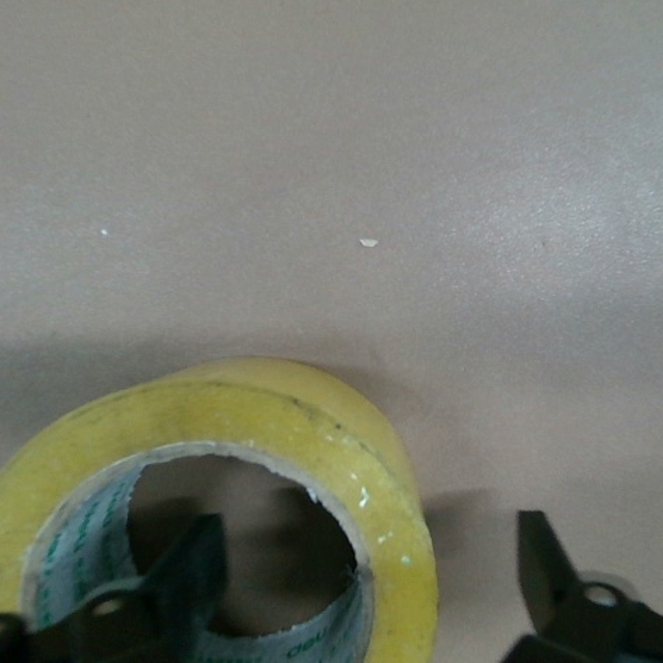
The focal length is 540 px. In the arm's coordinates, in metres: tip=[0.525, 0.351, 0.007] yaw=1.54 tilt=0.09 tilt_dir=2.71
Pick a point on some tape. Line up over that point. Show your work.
Tape: pixel (44, 537)
Spot straight below the gripper: (371, 526)
Offset right in the picture ~ -0.072 m
Offset up in the picture ~ 0.016 m (measured in the arm's xy plane; from this camera angle, the point appears below the landing spot)
Picture right, in the arm's axes = (cos(yaw), sin(yaw)) = (cos(1.54), sin(1.54)) = (0.031, 1.000)
Picture up, in the arm's axes = (-sin(yaw), cos(yaw)) = (-1.000, 0.031)
Move = offset right * picture right + offset up * picture up = -0.072 * (0.031, 1.000) + 0.016 * (-1.000, 0.031) = (-0.018, -0.072) m
New position = tip + move = (0.525, 0.351) + (-0.018, -0.072) = (0.507, 0.279) m
Distance to move = sqrt((-0.018)**2 + (-0.072)**2) = 0.074 m
Lined up to begin with (within 0.02 m)? 0.074 >= 0.02, so no
